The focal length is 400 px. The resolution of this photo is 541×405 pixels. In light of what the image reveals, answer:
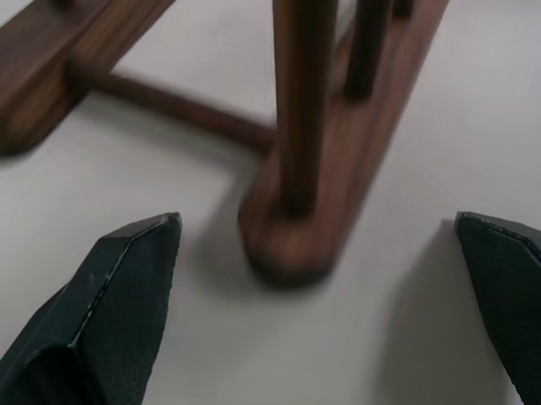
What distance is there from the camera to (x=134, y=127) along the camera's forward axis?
126 mm

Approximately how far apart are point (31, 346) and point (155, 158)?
7.0 cm

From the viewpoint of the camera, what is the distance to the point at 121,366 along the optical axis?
69 mm

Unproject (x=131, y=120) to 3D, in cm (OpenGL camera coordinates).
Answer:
(-4.5, 2.7, -12.8)

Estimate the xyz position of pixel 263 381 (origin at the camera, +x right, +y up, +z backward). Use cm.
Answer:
(-0.1, -3.9, -8.7)

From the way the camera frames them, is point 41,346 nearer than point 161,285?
Yes

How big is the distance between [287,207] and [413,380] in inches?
1.86

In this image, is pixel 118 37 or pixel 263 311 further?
pixel 118 37

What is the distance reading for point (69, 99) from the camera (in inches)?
5.09

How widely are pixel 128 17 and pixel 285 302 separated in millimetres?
114

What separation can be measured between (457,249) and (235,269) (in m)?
0.057

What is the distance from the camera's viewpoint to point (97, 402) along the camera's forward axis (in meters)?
0.062

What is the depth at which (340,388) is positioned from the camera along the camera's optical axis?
0.282ft

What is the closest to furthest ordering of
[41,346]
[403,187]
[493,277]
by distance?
[41,346]
[493,277]
[403,187]

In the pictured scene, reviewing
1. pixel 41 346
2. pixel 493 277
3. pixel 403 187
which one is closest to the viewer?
pixel 41 346

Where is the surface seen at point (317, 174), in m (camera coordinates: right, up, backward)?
(0.010, 0.006, -0.086)

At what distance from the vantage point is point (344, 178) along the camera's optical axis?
0.320ft

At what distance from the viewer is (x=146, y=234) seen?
8.1 centimetres

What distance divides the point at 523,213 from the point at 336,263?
5.4 cm

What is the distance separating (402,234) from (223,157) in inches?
2.14

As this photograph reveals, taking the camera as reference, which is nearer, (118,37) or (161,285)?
(161,285)

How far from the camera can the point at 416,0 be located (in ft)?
0.416

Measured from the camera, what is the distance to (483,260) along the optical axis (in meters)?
0.085
